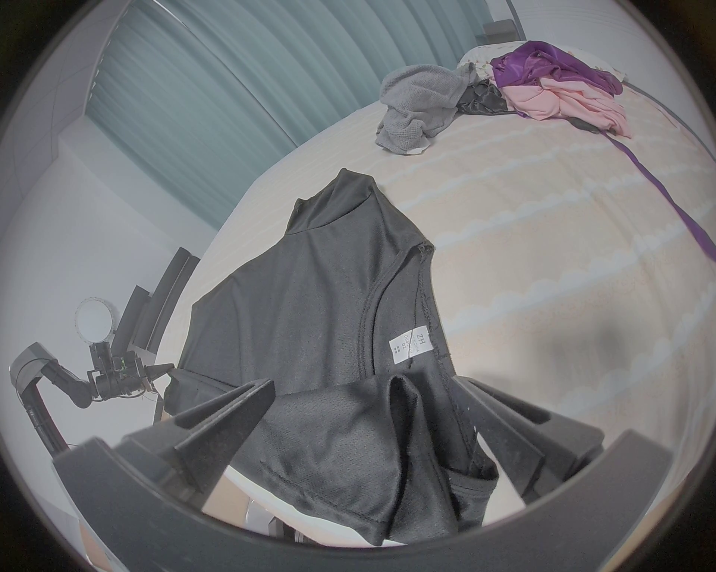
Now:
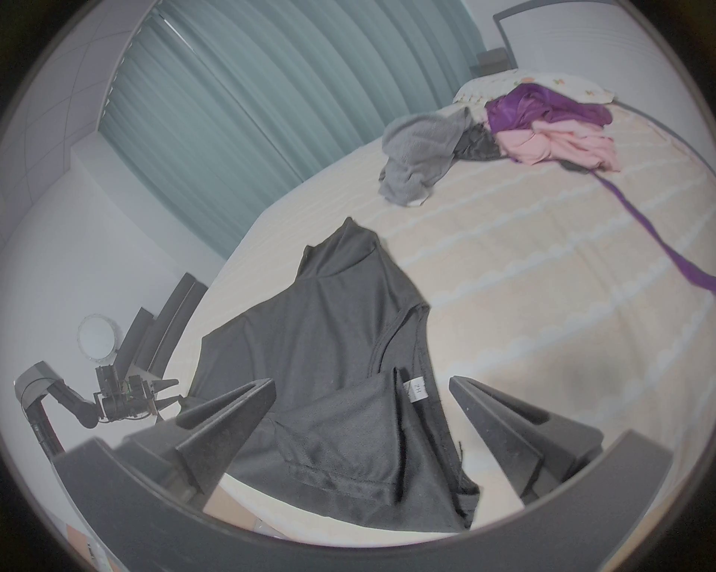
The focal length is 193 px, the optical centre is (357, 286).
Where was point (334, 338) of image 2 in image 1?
[324, 288]
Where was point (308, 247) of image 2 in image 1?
[299, 200]
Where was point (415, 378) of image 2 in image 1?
[418, 327]
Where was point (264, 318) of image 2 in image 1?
[251, 277]
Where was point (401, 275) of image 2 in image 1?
[401, 217]
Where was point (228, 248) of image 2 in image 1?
[221, 219]
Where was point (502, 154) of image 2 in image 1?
[509, 109]
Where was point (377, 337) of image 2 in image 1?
[372, 282]
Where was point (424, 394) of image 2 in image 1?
[429, 346]
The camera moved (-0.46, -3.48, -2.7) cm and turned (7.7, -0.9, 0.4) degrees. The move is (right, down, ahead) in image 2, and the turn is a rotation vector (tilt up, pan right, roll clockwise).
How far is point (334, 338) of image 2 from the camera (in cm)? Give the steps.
Same point in image 1: (324, 288)
Lens distortion: small
With the camera's turn undone = (324, 288) rotated by (-7.7, 0.9, -0.4) degrees = (327, 314)
Disparity in y = 314 - 338 = -24 px
Pixels from centre = 314 - 286 = 28 px
Depth = (focal length * move down - pixels from centre * move ahead) / disparity = (193 * (-3.48) - 28 * (-2.7)) / (-24) = (-671.64 - (-75.6)) / (-24) = -596.04 / (-24) = 24.8 cm
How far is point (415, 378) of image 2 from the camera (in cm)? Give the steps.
Same point in image 1: (418, 327)
Lens distortion: too large to triangulate
Depth: about 16.2 cm
